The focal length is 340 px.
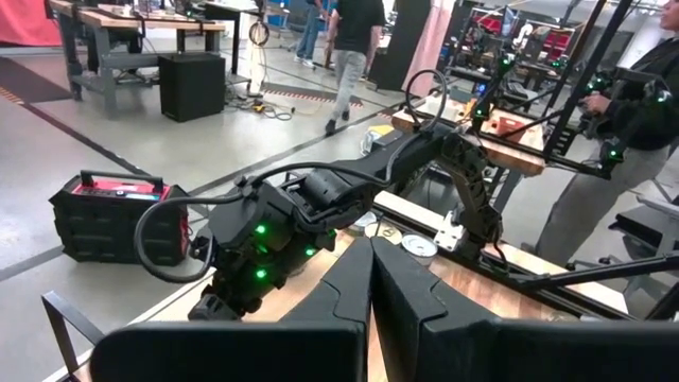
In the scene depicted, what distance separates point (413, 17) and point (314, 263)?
5023 millimetres

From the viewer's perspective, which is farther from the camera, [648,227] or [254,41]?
[254,41]

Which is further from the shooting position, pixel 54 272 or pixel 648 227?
pixel 648 227

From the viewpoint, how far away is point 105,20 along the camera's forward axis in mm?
2536

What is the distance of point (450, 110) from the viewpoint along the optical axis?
79.85 inches

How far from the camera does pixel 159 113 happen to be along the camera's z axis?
11.026ft

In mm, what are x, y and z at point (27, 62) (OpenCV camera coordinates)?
(-3561, -1495, 3853)

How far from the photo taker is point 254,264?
1.272 feet

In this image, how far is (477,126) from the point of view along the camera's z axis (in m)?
1.832

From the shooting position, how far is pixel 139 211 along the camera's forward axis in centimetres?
154.9

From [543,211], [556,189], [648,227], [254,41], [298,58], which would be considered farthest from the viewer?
[298,58]

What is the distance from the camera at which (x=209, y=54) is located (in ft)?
10.907

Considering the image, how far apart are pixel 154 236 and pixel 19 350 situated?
0.603m

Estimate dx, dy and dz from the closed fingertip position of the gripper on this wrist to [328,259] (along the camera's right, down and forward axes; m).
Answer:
(-0.036, 0.109, 0.564)

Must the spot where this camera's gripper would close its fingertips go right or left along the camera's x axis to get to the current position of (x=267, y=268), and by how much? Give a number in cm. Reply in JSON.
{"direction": "left", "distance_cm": 9.4}

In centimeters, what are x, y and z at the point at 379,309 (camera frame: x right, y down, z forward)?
(1.0, 3.0, 8.8)

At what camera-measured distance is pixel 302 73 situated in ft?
18.388

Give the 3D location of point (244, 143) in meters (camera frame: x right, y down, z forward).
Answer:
(-0.894, -0.464, 3.163)

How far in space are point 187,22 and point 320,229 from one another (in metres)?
3.382

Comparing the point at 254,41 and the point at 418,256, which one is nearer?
the point at 418,256

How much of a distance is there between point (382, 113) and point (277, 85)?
1580mm

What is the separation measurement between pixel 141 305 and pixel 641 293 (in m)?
2.774

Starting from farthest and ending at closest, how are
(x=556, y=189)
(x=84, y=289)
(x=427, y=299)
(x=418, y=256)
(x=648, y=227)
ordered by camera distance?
1. (x=556, y=189)
2. (x=648, y=227)
3. (x=84, y=289)
4. (x=418, y=256)
5. (x=427, y=299)

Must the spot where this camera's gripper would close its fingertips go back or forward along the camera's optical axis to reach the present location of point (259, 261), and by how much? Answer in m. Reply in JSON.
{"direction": "forward", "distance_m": 0.276}

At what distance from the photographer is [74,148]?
2.504 m

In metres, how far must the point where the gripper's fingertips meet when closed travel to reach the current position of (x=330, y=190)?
0.291

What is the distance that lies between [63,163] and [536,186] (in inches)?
159.22
